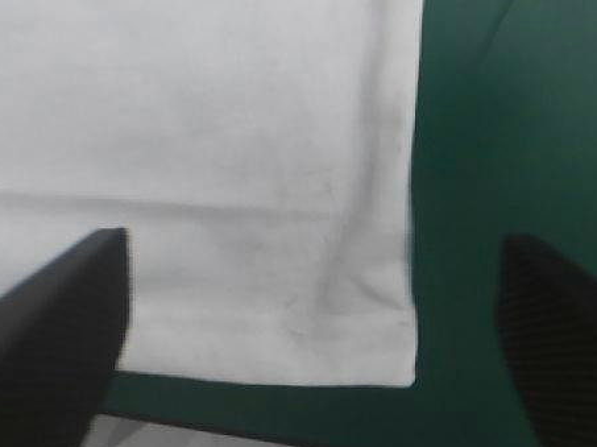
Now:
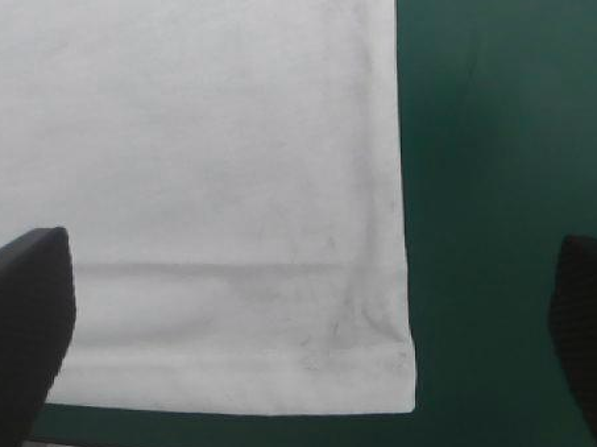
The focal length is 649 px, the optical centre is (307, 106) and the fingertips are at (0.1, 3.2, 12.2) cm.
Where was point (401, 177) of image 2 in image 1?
[413, 118]
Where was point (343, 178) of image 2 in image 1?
[346, 109]
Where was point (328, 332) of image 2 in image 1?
[318, 292]
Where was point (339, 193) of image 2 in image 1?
[340, 127]
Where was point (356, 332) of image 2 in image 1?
[349, 295]
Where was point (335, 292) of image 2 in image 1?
[329, 245]
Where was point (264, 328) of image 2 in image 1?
[243, 283]
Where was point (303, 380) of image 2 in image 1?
[286, 345]
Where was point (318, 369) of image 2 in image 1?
[304, 334]
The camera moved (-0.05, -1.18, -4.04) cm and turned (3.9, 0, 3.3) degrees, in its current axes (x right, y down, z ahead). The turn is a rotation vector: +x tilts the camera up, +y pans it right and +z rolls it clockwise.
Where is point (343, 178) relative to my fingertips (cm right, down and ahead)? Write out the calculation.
Match in image 1: (346, 109)
Lens distortion: small
With the camera's turn undone = (346, 109) rotated by (-3.9, 0, -3.3) degrees = (347, 151)
Disparity in y = 151 - 178 = -27 px
Pixels from centre = 151 - 106 = 45 px
Depth = (focal length * move down - pixels from centre * move ahead) / disparity = (649 * (-1.18) - 45 * (-4.04)) / (-27) = (-765.82 - (-181.8)) / (-27) = -584.02 / (-27) = 21.6 cm
Right of the camera = (x - centre x) * depth / focal length = (343 - 307) * 21.6 / 649 = 1.2 cm
Down from the camera = (y - centre y) * depth / focal length = (178 - 106) * 21.6 / 649 = 2.4 cm
Offset = (right, down, depth) - fingertips = (1.2, 2.4, 21.6) - (0.1, 3.2, 12.2) = (1.1, -0.8, 9.4) cm
Between the fingers? no
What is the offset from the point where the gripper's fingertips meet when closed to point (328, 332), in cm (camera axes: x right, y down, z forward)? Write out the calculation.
Match in image 1: (318, 292)
Lens distortion: small
With the camera's turn undone = (318, 292) rotated by (-3.9, 0, -3.3) degrees = (330, 340)
Disparity in y = 340 - 332 = 8 px, too small to triangulate
Estimated depth: about 22.6 cm
Right of the camera = (x - centre x) * depth / focal length = (328 - 307) * 22.6 / 649 = 0.7 cm
Down from the camera = (y - centre y) * depth / focal length = (332 - 106) * 22.6 / 649 = 7.9 cm
Offset = (right, down, depth) - fingertips = (0.7, 7.9, 22.6) - (0.1, 3.2, 12.2) = (0.6, 4.7, 10.4) cm
Between the fingers? no
